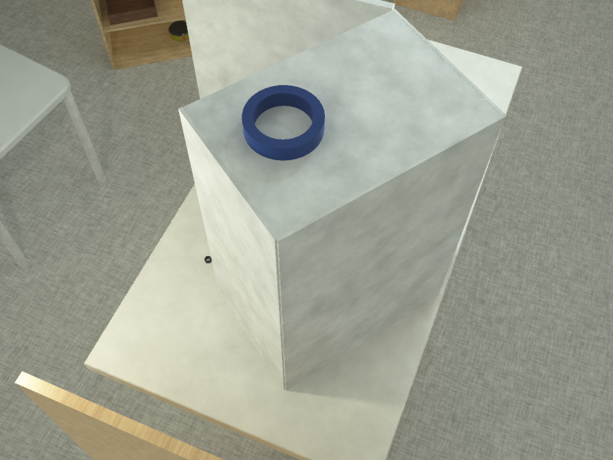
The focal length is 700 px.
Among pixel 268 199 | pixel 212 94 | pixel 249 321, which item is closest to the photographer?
pixel 268 199

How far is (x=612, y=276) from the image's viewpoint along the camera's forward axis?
218.1cm

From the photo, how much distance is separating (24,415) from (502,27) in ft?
7.237

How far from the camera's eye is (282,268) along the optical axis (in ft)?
2.832

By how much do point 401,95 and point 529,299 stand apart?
1.391 metres

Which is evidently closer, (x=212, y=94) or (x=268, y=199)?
(x=268, y=199)

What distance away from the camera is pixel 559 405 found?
1.961 m

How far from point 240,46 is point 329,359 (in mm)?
570

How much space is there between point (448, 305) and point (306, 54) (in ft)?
4.351

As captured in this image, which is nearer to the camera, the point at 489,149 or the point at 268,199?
the point at 268,199

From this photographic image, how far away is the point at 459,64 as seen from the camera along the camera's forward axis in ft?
5.487

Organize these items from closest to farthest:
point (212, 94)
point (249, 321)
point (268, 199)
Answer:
point (268, 199), point (212, 94), point (249, 321)

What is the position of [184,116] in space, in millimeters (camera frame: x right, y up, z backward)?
(-158, 147, -902)

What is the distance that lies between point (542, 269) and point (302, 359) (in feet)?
4.187

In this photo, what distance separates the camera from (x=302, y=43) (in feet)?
3.699

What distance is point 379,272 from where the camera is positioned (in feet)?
3.506

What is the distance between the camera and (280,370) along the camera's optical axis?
1.179 meters

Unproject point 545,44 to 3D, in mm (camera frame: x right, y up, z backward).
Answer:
(932, 723, -2720)

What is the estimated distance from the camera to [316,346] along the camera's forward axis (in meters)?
1.157

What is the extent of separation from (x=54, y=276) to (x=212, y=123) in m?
1.462

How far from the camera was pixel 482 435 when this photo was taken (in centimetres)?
191.5

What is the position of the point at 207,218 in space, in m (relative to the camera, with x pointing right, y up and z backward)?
(-0.157, 0.018, -1.100)

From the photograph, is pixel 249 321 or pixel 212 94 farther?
pixel 249 321
